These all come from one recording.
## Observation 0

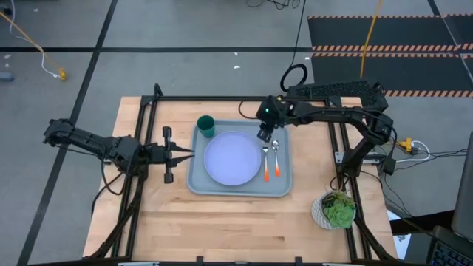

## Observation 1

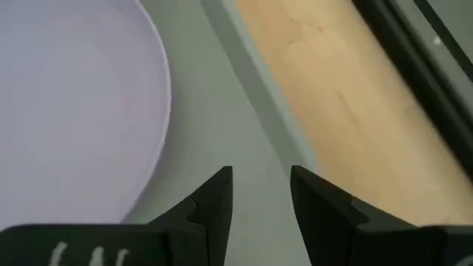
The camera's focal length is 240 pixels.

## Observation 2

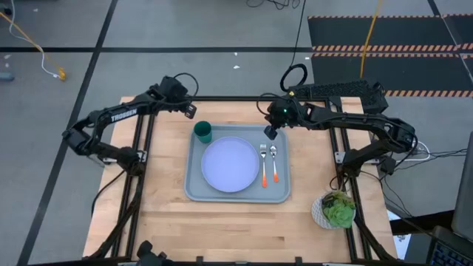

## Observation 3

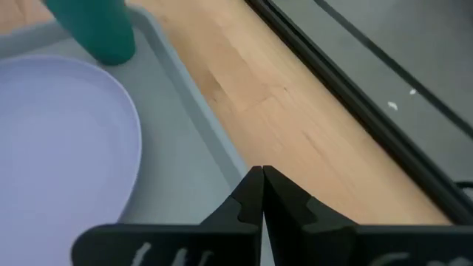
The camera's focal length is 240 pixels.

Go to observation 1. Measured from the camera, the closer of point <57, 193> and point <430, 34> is point <57, 193>.
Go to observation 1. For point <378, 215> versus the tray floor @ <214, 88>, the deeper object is the tray floor @ <214, 88>.
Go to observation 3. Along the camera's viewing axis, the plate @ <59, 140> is 25.8 centimeters out.
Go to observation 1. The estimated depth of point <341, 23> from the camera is 23.0 centimeters.
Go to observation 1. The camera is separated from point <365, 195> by 19.7 centimeters.
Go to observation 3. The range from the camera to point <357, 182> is 24.6 centimeters.
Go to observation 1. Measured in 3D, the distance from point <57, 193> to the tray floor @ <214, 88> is 14.9 centimeters.
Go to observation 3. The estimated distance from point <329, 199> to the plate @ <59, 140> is 29.2 centimeters.
